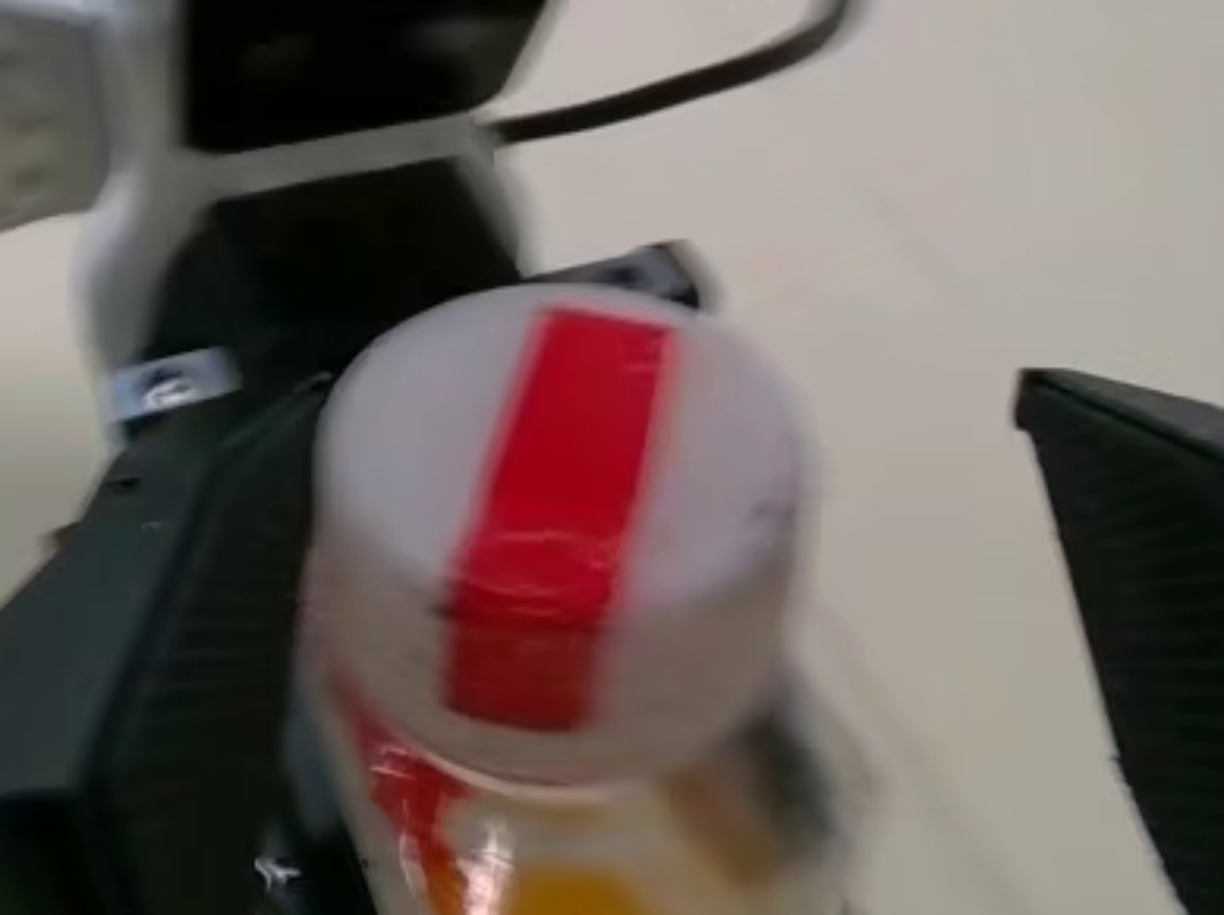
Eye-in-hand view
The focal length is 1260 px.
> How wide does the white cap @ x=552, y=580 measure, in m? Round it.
Roughly 0.03 m
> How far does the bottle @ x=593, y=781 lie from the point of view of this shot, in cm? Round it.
Roughly 9 cm
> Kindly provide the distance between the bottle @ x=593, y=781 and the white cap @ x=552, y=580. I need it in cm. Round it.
Roughly 2 cm
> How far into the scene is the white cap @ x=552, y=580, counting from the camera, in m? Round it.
Roughly 0.08 m
